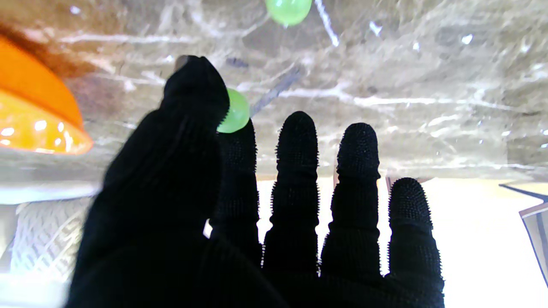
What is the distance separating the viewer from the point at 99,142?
327 millimetres

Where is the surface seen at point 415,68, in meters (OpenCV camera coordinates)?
(0.087, -0.056, 0.146)

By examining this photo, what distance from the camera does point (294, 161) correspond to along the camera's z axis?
0.358 ft

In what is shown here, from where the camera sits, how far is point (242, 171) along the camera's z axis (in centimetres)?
11.0

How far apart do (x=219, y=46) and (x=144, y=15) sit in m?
0.041

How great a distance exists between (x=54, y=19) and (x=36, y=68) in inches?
1.29

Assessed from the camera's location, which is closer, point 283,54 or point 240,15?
point 240,15

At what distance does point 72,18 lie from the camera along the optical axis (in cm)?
12.8

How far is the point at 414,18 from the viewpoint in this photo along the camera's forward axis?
114mm

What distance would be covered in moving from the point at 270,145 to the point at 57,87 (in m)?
0.197

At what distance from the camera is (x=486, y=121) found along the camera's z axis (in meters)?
0.197

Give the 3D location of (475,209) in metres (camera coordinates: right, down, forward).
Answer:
(0.319, 0.084, 0.373)

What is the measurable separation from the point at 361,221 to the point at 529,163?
322 mm

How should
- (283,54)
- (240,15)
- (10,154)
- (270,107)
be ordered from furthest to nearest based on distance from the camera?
(10,154) > (270,107) > (283,54) > (240,15)

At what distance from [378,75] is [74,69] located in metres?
0.219

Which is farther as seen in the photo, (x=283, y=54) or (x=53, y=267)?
(x=53, y=267)

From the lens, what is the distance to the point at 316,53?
0.461 ft

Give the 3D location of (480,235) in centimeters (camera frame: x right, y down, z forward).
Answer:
(31.4, 12.0, 35.6)

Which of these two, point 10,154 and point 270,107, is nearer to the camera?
point 270,107

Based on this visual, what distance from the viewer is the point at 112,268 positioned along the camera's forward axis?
48mm

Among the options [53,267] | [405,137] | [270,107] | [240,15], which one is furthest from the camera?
[53,267]

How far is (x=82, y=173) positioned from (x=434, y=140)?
60.4 cm

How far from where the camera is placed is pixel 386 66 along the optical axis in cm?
14.6
